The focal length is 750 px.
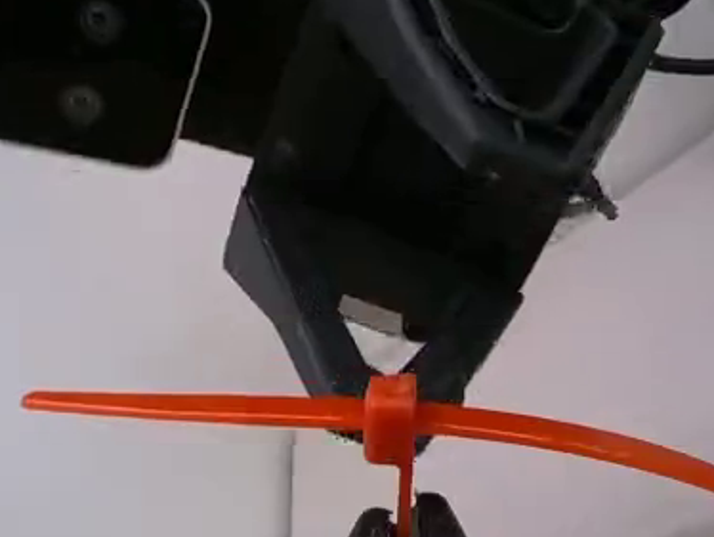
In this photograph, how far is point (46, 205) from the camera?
2.942 feet

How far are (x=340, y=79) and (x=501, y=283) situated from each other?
60 millimetres

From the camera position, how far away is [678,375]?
635 mm

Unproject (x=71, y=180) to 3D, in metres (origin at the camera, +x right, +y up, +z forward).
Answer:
(-0.337, 0.104, 0.901)

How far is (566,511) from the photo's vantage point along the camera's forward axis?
0.601 m

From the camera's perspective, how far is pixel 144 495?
0.694 meters

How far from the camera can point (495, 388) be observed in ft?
2.630

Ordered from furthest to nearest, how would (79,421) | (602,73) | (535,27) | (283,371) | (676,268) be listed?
(283,371) > (676,268) > (79,421) > (535,27) > (602,73)

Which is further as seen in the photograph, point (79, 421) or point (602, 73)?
point (79, 421)

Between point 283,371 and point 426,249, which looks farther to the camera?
point 283,371

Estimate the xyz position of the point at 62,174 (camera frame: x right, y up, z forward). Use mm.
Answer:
(-347, 110, 898)

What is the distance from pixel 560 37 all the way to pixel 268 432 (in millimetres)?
891

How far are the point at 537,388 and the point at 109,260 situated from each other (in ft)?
1.755

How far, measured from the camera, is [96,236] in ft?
3.045

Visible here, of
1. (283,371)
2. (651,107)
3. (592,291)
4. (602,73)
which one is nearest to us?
(602,73)

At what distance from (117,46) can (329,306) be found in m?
0.078

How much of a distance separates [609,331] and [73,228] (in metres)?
0.631

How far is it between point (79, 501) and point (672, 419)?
49.3 cm

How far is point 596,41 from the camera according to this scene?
5.29 inches

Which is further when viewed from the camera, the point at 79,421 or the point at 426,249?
the point at 79,421

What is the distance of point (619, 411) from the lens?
64.8 cm

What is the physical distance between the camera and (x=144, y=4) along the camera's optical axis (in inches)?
6.26

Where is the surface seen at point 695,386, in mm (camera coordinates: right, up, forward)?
(286, -100, 611)
